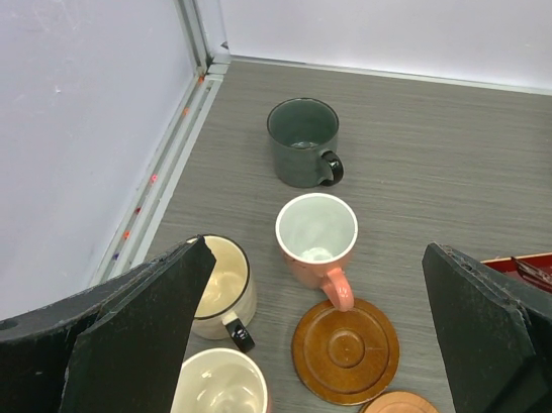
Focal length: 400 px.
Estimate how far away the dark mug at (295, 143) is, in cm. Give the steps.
Actual span ≈ 7.9 cm
Edges: (271, 146), (335, 139)
Span in pixels = √((335 − 271)² + (146 − 139)²) = 64 px
Distance from the camera = focal length × actual span / span in pixels = 400 × 7.9 / 64 = 49.4 cm
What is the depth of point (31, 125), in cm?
38.3
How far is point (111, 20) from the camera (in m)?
0.477
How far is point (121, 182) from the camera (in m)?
0.546
